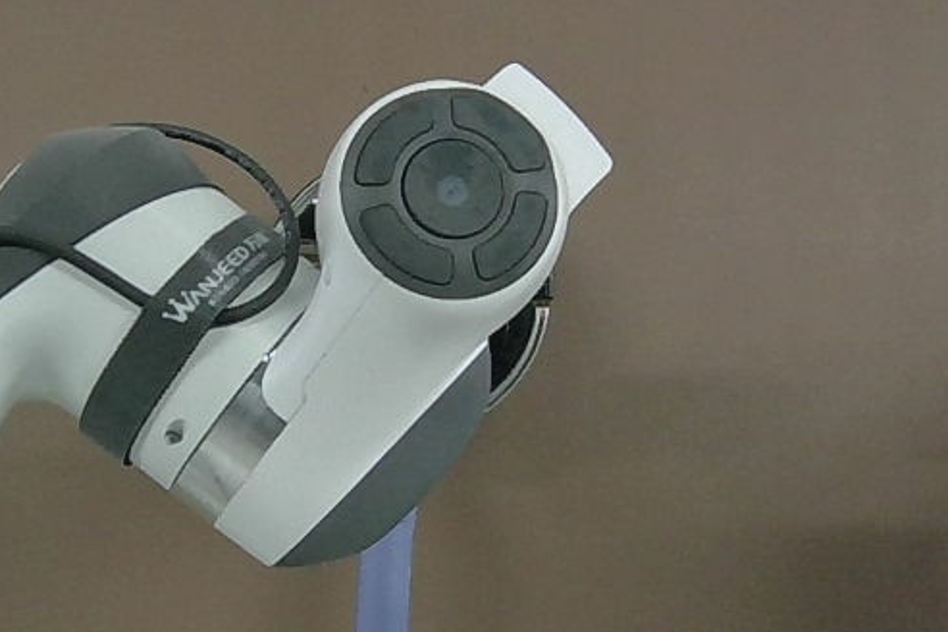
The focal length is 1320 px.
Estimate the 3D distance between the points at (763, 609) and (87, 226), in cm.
58.6
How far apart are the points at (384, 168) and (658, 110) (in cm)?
53.2
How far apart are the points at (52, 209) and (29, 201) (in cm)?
0.9
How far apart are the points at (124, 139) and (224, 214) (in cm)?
4.3
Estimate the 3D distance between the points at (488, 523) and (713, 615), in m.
0.158
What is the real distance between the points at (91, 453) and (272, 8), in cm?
32.8
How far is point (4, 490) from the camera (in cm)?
86.3
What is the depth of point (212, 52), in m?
0.906
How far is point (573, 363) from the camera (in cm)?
88.5
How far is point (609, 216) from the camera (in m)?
0.893
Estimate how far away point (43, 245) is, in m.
0.439
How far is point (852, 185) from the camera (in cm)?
89.6
